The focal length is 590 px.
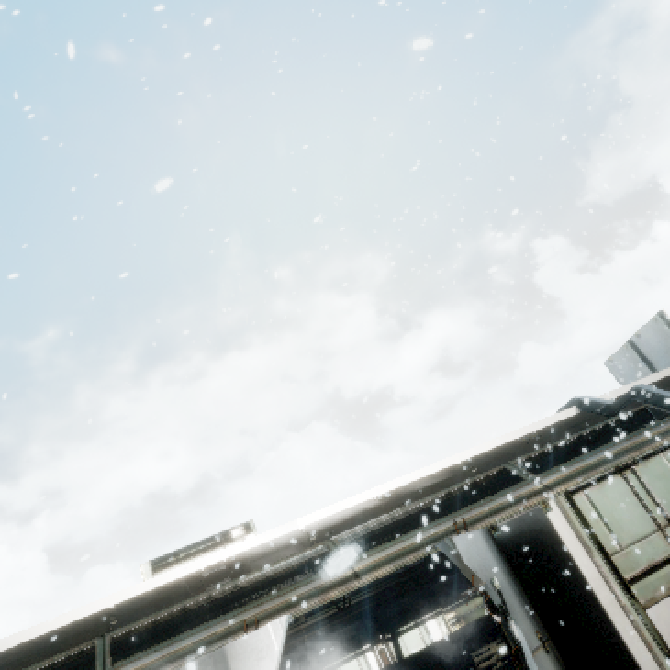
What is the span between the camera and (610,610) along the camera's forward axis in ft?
29.2

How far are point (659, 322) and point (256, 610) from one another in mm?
17196

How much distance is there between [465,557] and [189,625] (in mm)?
7228

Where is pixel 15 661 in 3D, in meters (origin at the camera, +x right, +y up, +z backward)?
(-5.02, -5.11, -9.35)

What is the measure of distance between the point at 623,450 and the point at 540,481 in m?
1.75

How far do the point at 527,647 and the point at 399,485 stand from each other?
4.83 meters

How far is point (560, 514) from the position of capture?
31.4ft

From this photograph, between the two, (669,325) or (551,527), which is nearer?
(551,527)

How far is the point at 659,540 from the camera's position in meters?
9.44

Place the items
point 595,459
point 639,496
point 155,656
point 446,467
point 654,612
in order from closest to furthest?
1. point 155,656
2. point 654,612
3. point 639,496
4. point 595,459
5. point 446,467

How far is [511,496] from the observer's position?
1004cm

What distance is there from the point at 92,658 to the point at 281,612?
19.4ft

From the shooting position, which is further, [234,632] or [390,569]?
[390,569]

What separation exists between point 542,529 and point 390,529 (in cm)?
537

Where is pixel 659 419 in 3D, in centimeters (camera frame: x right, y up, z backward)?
(652, -168, -1214)

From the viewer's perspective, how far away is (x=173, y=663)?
7.87m

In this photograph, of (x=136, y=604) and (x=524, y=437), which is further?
(x=524, y=437)

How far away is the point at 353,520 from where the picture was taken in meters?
11.3

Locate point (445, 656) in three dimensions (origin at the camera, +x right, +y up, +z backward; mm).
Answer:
(2833, -8325, -15844)

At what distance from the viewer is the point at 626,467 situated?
10032 mm

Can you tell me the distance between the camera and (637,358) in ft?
70.1

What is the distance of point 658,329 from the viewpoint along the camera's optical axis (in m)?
20.2

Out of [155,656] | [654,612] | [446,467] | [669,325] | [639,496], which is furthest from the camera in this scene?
[669,325]
